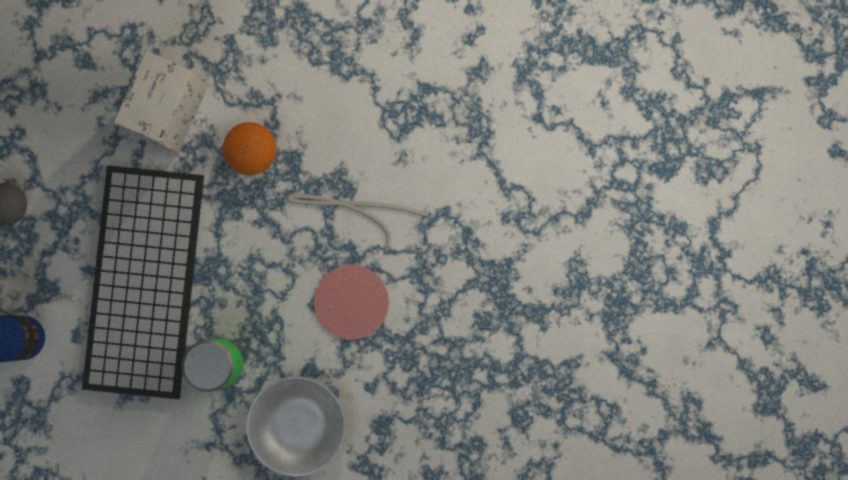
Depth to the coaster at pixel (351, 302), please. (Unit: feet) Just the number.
7.5

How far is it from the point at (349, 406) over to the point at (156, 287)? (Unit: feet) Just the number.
1.0

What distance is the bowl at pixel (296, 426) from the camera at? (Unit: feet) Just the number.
7.5

